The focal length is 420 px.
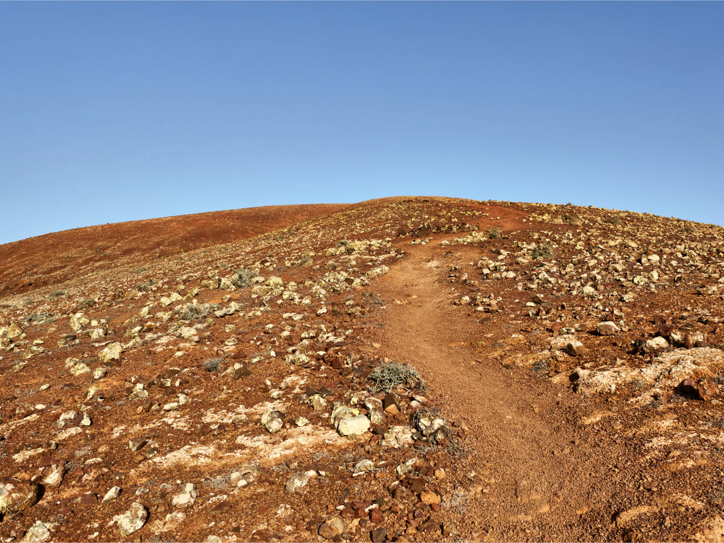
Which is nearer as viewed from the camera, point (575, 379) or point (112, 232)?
point (575, 379)

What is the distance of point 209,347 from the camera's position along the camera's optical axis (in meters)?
8.74

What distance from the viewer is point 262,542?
12.8ft

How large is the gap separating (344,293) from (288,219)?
4047 centimetres

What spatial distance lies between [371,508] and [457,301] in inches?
290

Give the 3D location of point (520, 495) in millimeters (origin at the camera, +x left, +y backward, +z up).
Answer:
(-1683, -4452, -2385)

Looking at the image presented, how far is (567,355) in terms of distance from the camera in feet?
23.8

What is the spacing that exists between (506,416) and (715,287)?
6.65 meters

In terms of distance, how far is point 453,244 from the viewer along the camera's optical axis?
675 inches

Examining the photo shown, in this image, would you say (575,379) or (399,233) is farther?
(399,233)

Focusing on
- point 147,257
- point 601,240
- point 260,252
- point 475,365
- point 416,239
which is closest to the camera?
point 475,365

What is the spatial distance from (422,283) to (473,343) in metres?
4.80

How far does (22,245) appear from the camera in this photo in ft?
152

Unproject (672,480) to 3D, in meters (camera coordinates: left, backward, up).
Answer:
(-3.12, -4.23, -2.11)

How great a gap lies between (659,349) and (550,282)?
15.6 feet

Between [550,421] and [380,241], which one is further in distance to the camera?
[380,241]

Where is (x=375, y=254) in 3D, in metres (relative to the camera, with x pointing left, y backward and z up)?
(-0.54, -17.13, 0.71)

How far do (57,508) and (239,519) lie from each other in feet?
6.58

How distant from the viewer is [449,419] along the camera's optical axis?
5.83m

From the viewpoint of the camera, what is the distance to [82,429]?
591cm

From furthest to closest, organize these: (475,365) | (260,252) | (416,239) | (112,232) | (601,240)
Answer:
(112,232), (260,252), (416,239), (601,240), (475,365)

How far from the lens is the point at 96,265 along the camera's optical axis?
3408 cm

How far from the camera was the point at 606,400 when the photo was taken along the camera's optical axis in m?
5.90
